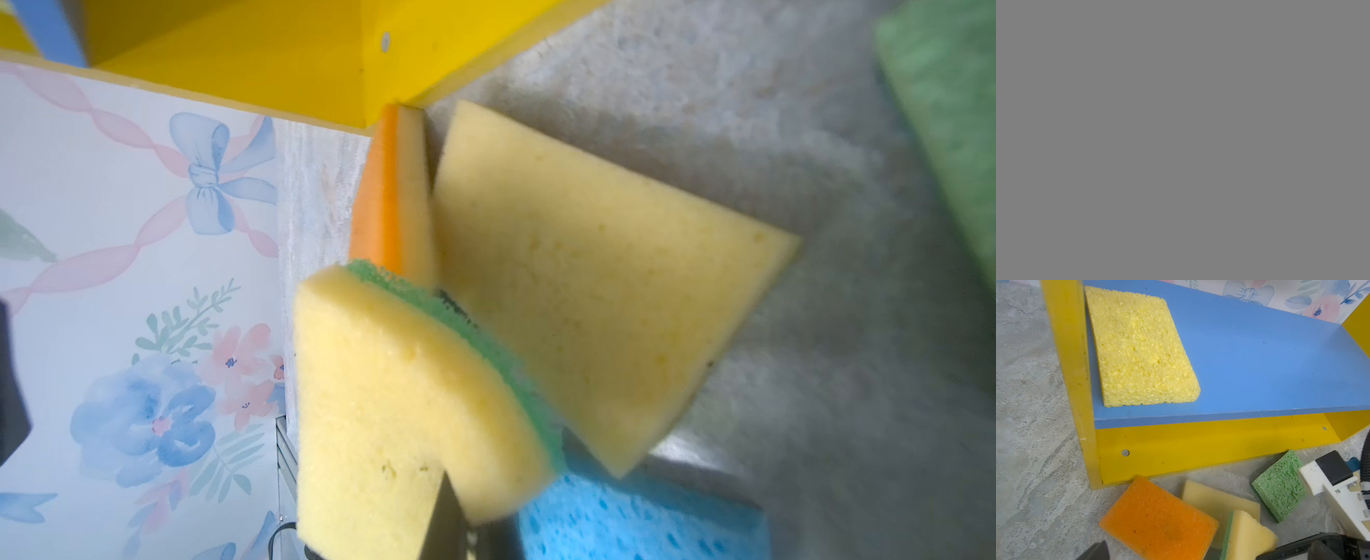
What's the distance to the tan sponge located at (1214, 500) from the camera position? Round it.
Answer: About 28 centimeters.
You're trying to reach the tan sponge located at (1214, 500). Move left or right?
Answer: Right.
